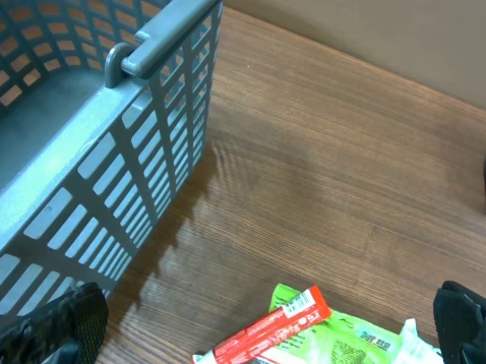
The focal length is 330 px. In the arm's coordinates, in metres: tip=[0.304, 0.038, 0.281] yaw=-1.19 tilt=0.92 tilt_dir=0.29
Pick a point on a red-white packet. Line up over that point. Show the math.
Red-white packet: at (304, 311)
Where the gripper would land: (236, 333)
Error right in the image ≈ 0.068 m
Error up in the image ≈ 0.021 m
Image right, in the arm's axes = (cos(yaw), sin(yaw)) = (cos(-1.19), sin(-1.19)) = (0.372, -0.928)
Image up, in the arm's axes = (-sin(yaw), cos(yaw)) = (0.928, 0.372)
Move = error right × image right + error up × image up = 0.068 × (0.372, -0.928) + 0.021 × (0.928, 0.372) = (0.045, -0.055) m
Goal = tip + move = (0.304, 0.038) + (0.045, -0.055) = (0.349, -0.017) m
Distance to move = √(0.045² + (-0.055)²) = 0.071 m
Lined up before moving (within 0.02 m)? 0.071 ≥ 0.02, so no
